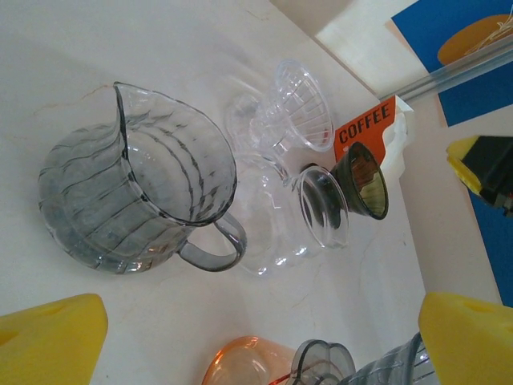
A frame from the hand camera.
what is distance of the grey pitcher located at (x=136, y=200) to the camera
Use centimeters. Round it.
about 16cm
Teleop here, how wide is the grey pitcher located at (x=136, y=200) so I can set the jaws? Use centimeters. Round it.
about 12cm
